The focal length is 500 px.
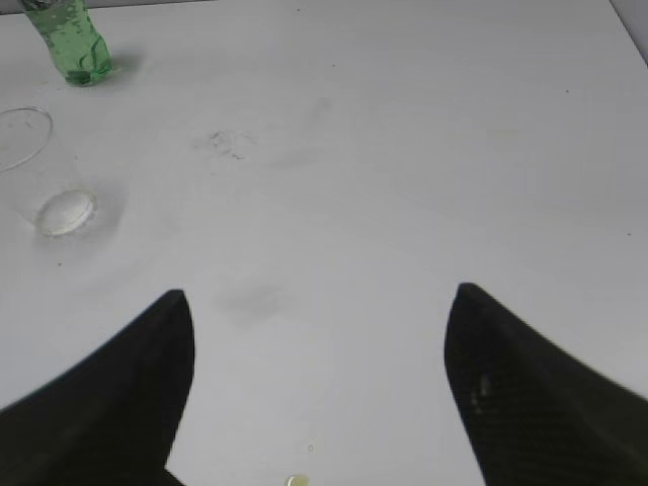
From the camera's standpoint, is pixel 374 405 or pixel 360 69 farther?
pixel 360 69

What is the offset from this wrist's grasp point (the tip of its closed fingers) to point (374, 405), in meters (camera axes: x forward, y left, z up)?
(0.201, -0.032, -0.091)

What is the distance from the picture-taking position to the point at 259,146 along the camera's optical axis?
0.48 meters

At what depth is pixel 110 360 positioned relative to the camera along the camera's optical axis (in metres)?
0.09

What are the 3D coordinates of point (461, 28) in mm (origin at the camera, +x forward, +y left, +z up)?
(568, -153, 222)

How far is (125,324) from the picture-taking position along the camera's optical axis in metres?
0.37

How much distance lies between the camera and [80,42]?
0.54 m

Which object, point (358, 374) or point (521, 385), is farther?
point (358, 374)

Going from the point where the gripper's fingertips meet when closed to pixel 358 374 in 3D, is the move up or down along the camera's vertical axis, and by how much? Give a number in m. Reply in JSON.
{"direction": "down", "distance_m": 0.075}

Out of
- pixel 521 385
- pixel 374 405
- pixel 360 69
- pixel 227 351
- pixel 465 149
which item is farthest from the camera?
pixel 360 69

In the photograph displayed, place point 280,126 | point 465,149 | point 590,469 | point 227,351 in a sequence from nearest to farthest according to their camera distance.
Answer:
point 590,469, point 227,351, point 465,149, point 280,126

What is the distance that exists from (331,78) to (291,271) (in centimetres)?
24.6

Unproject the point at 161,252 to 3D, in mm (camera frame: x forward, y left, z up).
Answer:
(411, 136, -23)

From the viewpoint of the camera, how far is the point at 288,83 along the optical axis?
0.54 m

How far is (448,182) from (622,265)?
0.474 feet

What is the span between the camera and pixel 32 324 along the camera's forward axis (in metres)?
0.38

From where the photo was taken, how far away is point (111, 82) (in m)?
0.57

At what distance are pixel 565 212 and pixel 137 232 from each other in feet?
1.16

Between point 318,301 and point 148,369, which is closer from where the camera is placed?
point 148,369

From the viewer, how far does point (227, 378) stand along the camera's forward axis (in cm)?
34.2

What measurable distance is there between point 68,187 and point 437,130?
0.33 meters

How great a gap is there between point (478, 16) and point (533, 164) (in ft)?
0.78

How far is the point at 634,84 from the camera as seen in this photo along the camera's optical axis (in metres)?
0.48

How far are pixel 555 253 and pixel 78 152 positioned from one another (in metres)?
0.45

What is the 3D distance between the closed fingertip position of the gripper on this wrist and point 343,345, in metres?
0.23

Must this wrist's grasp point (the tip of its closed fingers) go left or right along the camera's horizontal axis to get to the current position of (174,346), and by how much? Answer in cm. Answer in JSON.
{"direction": "left", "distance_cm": 3.1}

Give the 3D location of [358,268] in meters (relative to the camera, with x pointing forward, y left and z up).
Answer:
(0.385, -0.025, -0.034)
